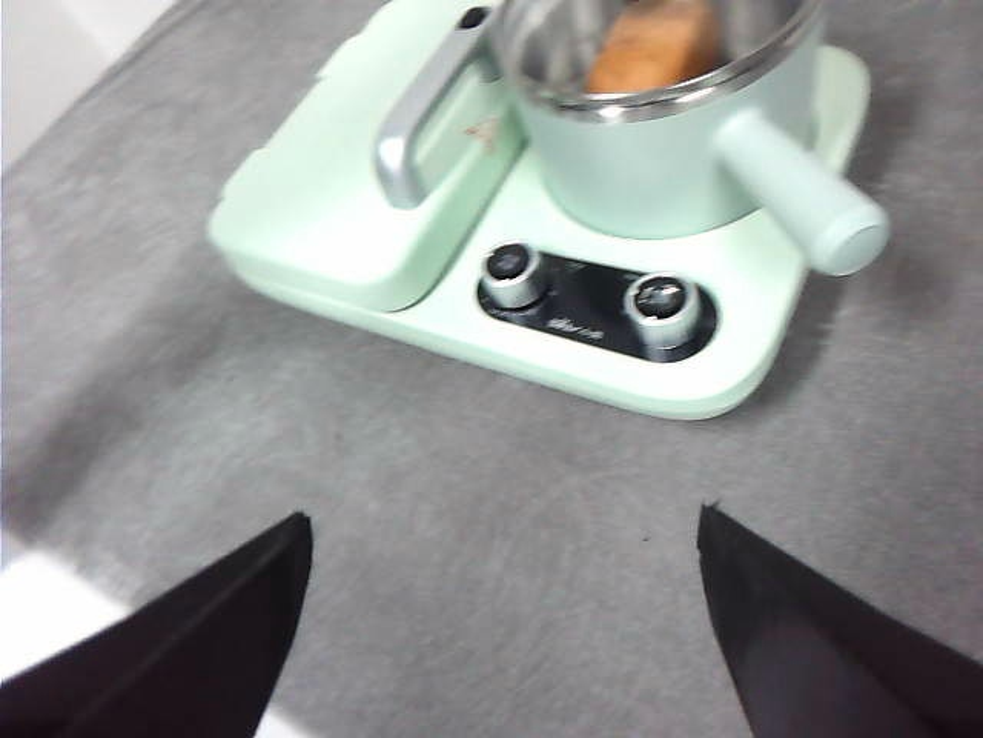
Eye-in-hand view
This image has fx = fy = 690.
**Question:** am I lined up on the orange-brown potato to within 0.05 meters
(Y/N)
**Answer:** N.

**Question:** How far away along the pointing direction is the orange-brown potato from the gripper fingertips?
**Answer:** 0.256 meters.

